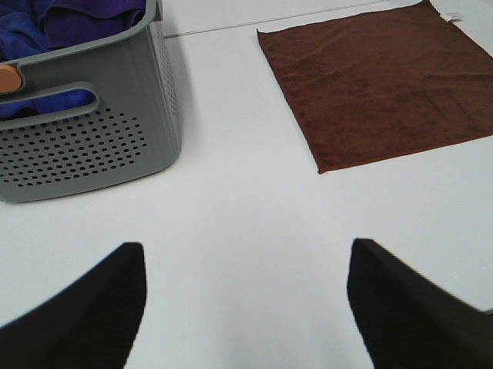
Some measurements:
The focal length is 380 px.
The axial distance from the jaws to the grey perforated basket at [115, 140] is 29.4 cm.
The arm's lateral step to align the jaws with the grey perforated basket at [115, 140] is 13.4 cm to the left.
